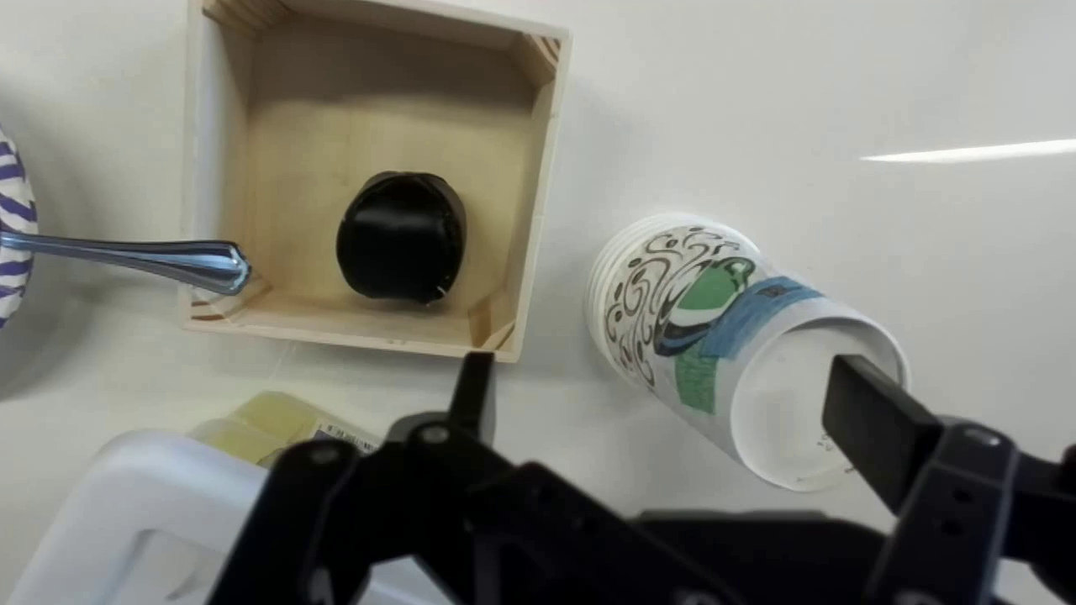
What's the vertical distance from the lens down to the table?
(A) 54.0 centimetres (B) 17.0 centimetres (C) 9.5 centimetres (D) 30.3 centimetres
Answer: D
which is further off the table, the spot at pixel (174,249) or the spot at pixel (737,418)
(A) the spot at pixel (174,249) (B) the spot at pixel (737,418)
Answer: B
